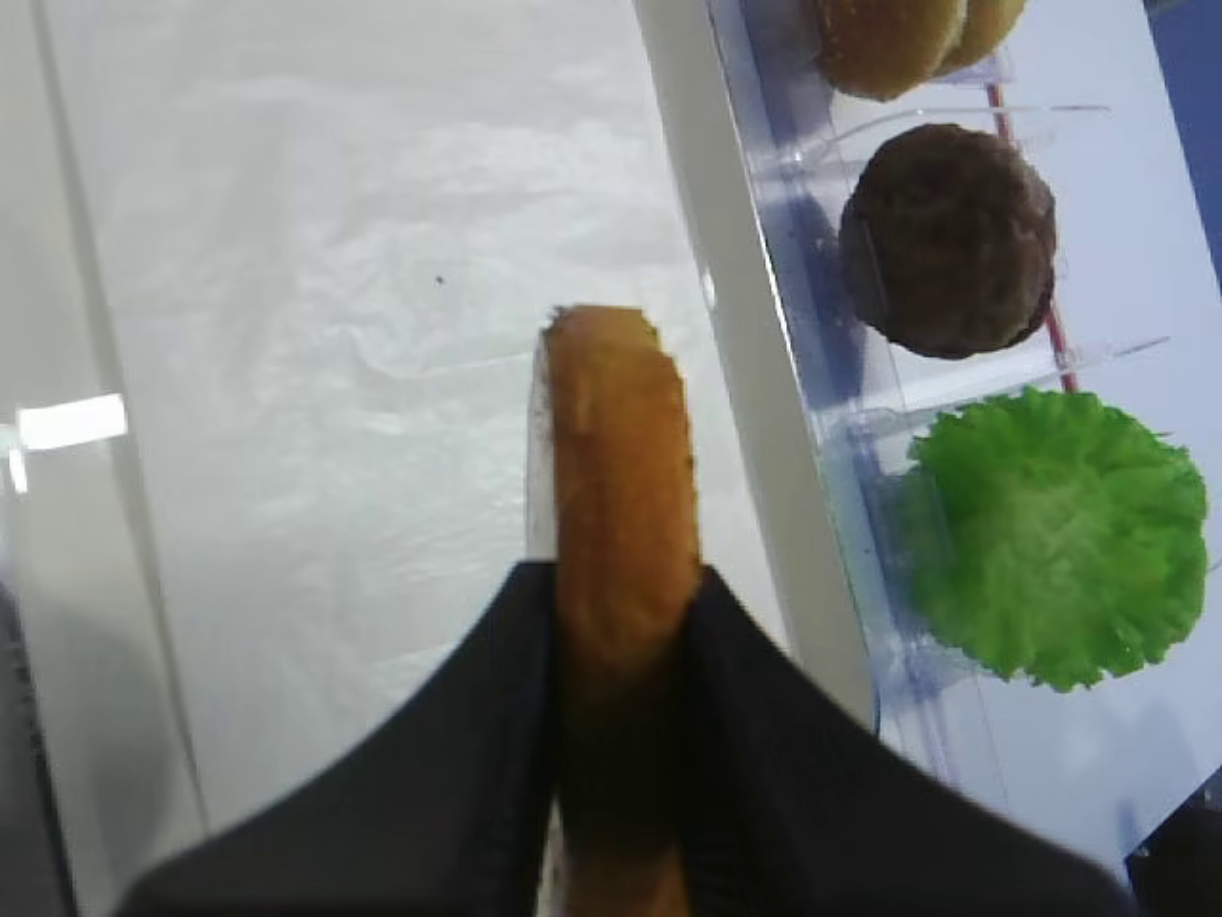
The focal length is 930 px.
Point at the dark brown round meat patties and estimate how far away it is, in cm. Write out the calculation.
Pixel: (949, 237)
Endpoints: (938, 357), (956, 125)
Size in pixels = √((956 - 938)² + (357 - 125)²) = 233 px
Physical size ≈ 8.6 cm
Depth = focal length · physical size / size in pixels = 930 · 8.6 / 233 = 34.3 cm
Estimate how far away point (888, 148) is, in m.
0.36
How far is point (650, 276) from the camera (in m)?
0.34
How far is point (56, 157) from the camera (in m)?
0.25
